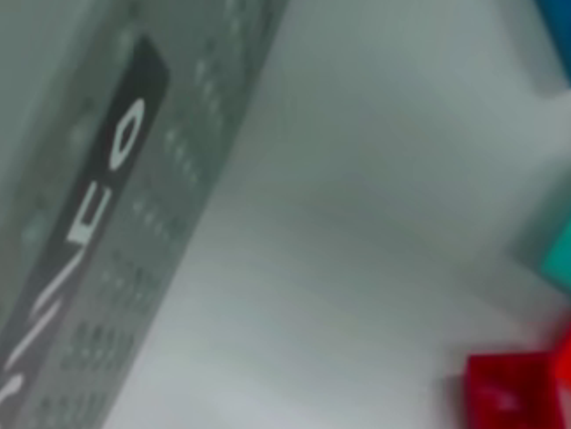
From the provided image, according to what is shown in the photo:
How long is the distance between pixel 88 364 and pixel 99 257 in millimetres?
29

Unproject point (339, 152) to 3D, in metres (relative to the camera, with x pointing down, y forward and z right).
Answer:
(-0.013, 0.215, 0.011)

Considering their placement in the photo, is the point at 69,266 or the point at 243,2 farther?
the point at 243,2

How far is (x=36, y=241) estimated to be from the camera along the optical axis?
99mm

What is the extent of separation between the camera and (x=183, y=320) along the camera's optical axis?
0.689 ft

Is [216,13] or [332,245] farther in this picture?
[332,245]

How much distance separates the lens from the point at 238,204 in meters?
0.213

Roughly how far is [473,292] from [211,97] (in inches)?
3.13

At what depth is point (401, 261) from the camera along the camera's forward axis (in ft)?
0.697

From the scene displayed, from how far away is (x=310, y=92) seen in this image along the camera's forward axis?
21.7cm

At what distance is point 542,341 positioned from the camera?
0.694 ft

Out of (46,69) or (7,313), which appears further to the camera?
(7,313)

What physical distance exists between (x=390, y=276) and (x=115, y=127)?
0.112 m

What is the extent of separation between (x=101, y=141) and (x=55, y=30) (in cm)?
4.6

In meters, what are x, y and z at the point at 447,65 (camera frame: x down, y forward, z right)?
(-0.030, 0.218, 0.033)

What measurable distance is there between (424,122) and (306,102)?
0.024 m

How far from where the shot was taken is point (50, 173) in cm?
9.4

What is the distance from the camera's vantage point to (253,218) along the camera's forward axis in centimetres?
21.3

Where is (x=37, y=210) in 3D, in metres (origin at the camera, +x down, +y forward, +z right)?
(0.000, 0.095, -0.022)

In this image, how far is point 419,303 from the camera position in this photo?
0.212m

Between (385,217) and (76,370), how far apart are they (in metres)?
0.088

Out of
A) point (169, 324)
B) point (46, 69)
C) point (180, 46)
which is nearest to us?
point (46, 69)

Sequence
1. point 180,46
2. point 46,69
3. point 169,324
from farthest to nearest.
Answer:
point 169,324
point 180,46
point 46,69
